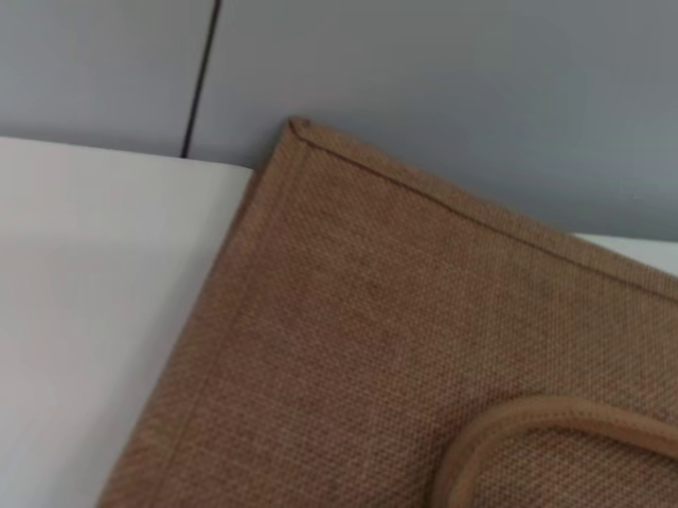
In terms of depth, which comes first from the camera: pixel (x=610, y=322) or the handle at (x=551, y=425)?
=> Closer: the handle at (x=551, y=425)
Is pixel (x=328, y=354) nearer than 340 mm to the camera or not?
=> yes
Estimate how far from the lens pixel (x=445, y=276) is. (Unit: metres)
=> Roughly 0.295 m.
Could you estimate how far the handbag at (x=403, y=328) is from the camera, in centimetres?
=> Roughly 27.4 cm.
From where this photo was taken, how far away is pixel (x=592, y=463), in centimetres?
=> The depth is 26.5 cm.
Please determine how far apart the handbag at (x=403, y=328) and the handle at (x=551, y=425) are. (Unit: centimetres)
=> Around 7.1 cm, point to point.
